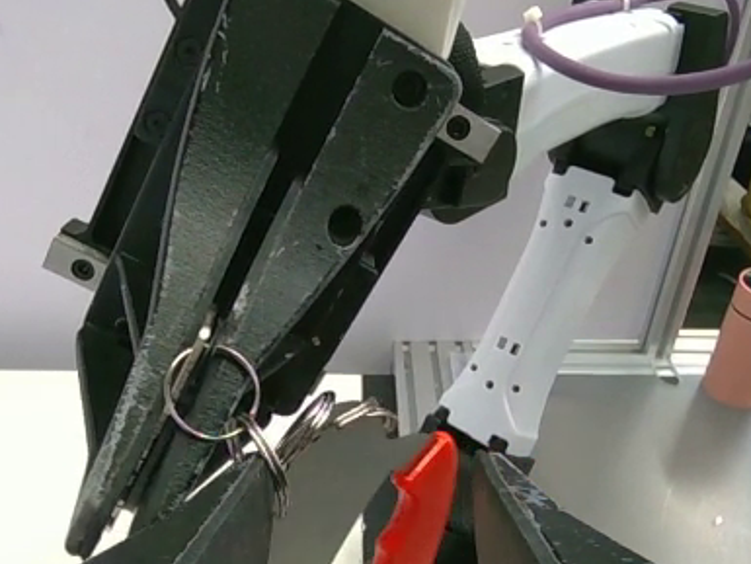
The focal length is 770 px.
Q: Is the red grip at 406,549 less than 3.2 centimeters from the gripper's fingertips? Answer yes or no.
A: No.
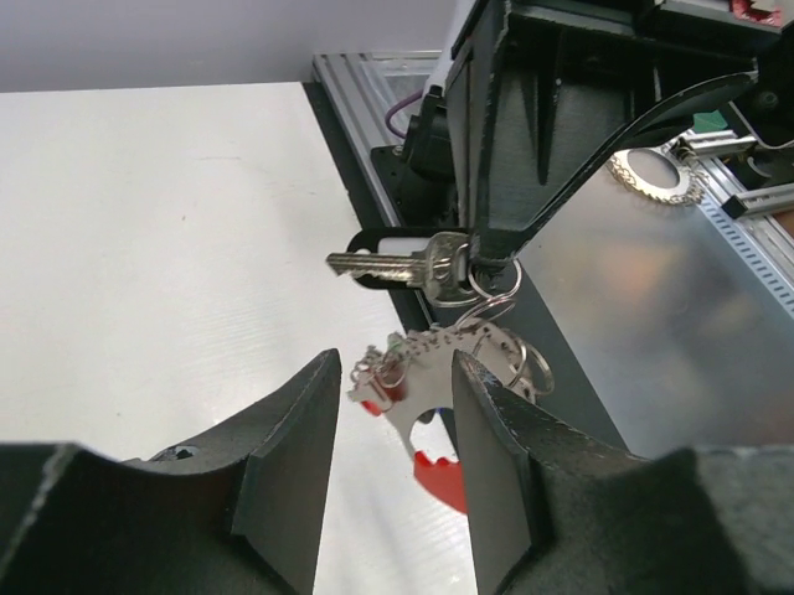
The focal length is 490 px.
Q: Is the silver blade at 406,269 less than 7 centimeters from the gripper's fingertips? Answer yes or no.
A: Yes.
